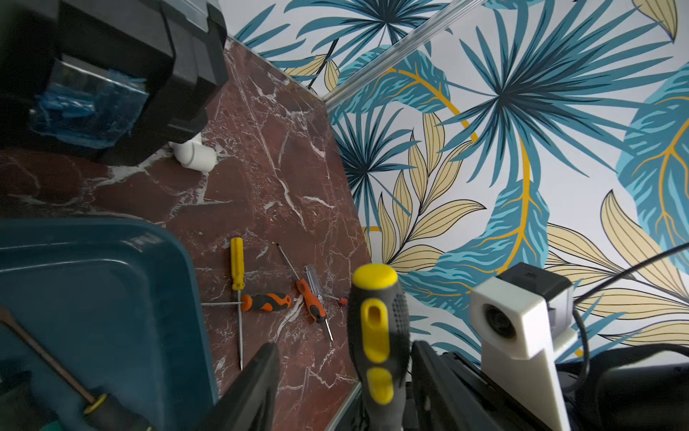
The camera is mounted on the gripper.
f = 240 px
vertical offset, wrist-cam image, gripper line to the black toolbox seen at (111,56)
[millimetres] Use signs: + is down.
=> -103
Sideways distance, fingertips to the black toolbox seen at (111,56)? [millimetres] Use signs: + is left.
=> 148
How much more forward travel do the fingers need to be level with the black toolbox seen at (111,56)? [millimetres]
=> 117
